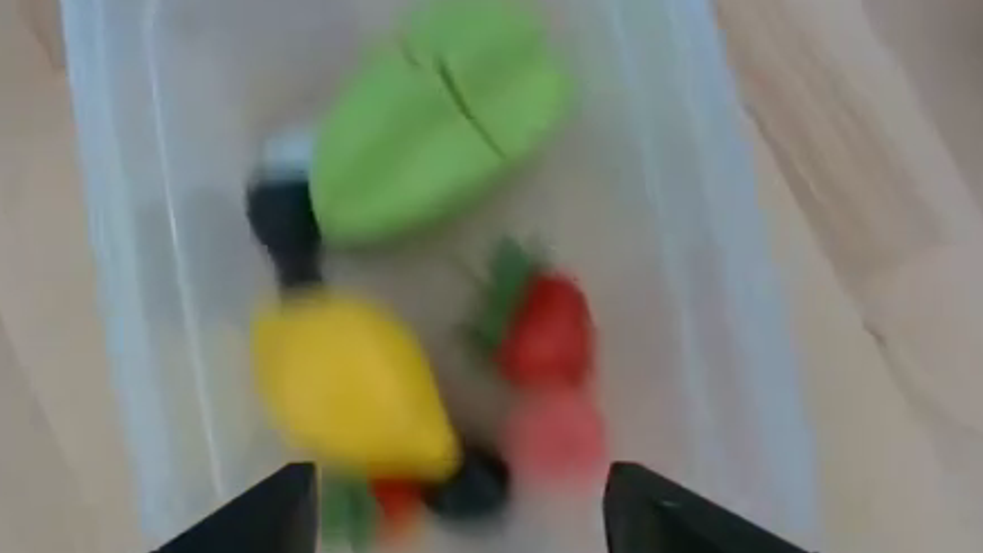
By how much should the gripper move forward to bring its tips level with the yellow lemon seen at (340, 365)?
6.9 centimetres

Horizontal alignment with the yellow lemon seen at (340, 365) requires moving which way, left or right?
left

